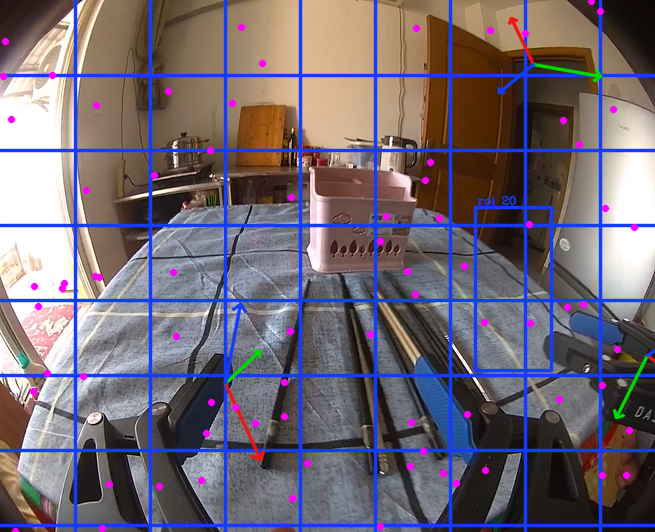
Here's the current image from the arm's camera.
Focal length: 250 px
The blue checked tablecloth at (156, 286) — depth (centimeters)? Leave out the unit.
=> 30.1
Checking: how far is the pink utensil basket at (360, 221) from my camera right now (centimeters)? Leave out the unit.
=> 33.3
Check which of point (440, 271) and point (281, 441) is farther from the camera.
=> point (440, 271)
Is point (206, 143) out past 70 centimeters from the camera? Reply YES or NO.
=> YES.
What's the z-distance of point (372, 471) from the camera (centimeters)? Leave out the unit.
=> 13.5
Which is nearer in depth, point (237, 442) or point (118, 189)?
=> point (237, 442)
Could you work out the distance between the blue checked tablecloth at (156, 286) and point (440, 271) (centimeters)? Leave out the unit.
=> 43.6
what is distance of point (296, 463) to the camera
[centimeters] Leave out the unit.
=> 14.0
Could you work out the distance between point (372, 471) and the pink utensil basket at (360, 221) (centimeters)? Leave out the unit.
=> 29.2
